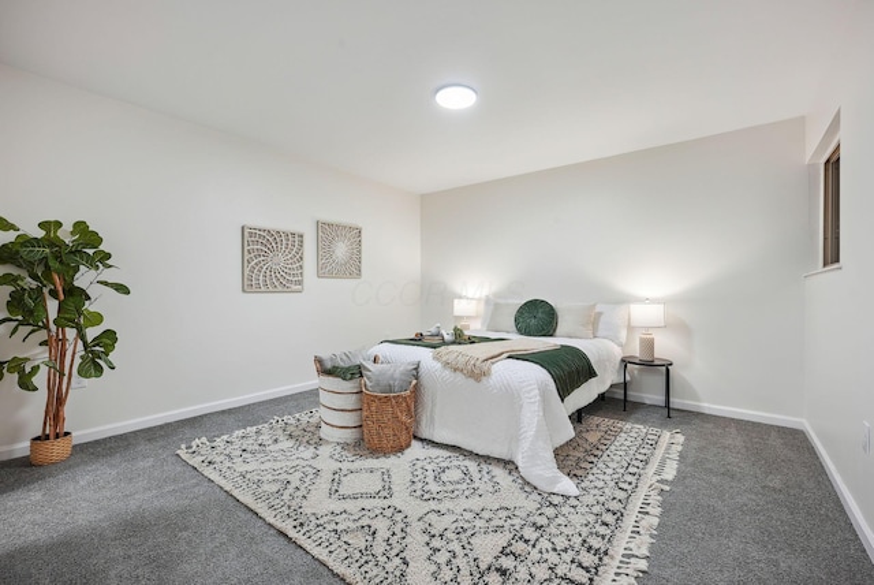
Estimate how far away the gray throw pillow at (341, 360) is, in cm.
288.7
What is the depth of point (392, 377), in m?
2.658
